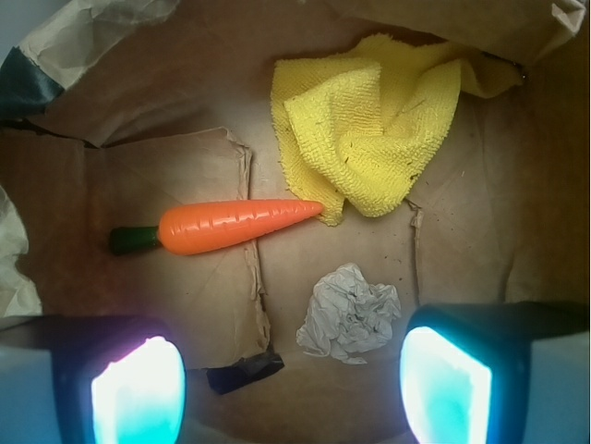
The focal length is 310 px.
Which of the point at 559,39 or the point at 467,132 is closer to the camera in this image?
the point at 559,39

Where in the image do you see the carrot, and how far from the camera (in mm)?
[236,225], 162 mm

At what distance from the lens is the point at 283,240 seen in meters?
0.19

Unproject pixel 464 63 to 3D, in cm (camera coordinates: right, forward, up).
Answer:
(9.3, 14.5, 8.2)

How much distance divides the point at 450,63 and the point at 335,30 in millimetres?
60

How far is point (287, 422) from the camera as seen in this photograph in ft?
0.59

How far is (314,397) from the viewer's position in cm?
18.1

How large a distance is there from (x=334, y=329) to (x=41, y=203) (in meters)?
0.16

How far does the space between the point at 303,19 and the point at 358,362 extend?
0.584ft

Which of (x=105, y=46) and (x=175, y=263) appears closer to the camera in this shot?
(x=105, y=46)

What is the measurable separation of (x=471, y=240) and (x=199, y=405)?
19.6 cm

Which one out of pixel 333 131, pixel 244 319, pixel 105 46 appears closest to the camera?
pixel 105 46

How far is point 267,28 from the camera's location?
14.5 cm

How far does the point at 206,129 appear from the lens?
0.19 m

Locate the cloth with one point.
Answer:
(369,130)

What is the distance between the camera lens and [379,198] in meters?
0.15

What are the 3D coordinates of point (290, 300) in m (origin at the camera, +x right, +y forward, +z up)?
(0.006, 0.185, -0.045)

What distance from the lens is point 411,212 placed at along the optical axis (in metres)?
0.19

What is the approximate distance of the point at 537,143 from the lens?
154 mm

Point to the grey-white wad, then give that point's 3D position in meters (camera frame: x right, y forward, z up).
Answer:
[350,309], at (0.037, 0.160, -0.044)
